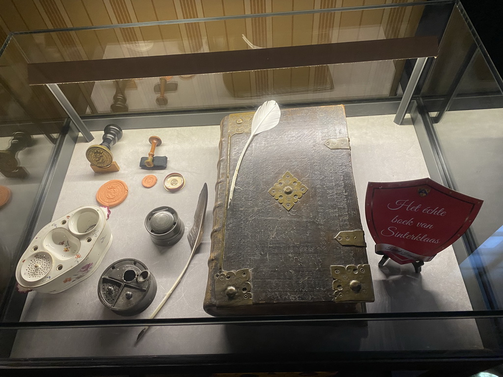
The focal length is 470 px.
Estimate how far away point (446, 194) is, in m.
0.656
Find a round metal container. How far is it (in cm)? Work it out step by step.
Location: (126, 287)
Opposite edges: (97, 294), (154, 280)
Size in the image = √((154 - 97)² + (294 - 280)²) = 59 px
Real size ≈ 9.8 cm
Distance from the camera = focal length · real size / size in the image = 470 · 9.8 / 59 = 78.1 cm
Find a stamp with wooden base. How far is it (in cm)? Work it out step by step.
Location: (104, 151)
Opposite edges: (97, 172), (114, 124)
Size in the image = √((114 - 97)² + (172 - 124)²) = 51 px
Real size ≈ 10.2 cm
Distance from the camera = focal length · real size / size in the image = 470 · 10.2 / 51 = 94.0 cm
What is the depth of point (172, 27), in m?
0.884
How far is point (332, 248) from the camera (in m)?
0.734
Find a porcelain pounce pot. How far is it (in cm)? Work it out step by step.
Location: (66, 251)
Opposite edges: (21, 288), (107, 215)
Size in the image = √((107 - 21)² + (288 - 215)²) = 113 px
Real size ≈ 19.3 cm
Distance from the camera = focal length · real size / size in the image = 470 · 19.3 / 113 = 80.3 cm
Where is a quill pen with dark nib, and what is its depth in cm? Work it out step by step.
Location: (192, 242)
Opposite edges: (138, 340), (207, 186)
Size in the image = √((207 - 138)² + (340 - 186)²) = 169 px
Real size ≈ 29.8 cm
Distance from the camera = focal length · real size / size in the image = 470 · 29.8 / 169 = 82.9 cm
